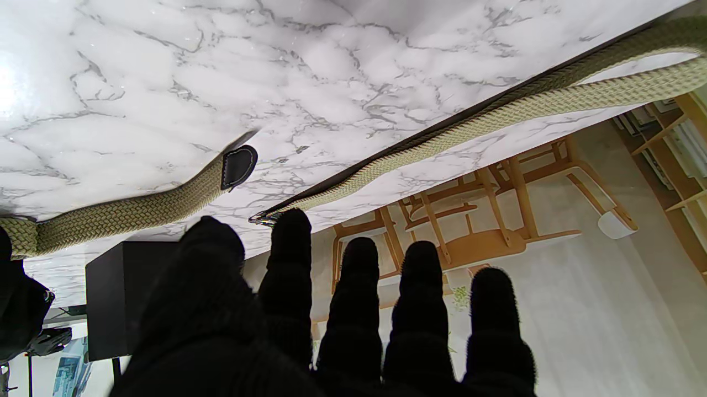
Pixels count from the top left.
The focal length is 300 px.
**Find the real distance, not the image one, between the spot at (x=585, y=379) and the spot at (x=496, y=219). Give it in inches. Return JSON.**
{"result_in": 11.7}

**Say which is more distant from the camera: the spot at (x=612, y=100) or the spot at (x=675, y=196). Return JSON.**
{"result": "spot at (x=675, y=196)"}

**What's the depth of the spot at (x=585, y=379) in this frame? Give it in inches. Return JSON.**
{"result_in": 19.1}

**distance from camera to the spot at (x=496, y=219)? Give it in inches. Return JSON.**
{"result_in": 23.9}

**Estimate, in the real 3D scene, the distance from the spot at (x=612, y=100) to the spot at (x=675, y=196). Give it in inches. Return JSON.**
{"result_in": 18.2}

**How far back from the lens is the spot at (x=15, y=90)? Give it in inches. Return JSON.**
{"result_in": 5.7}

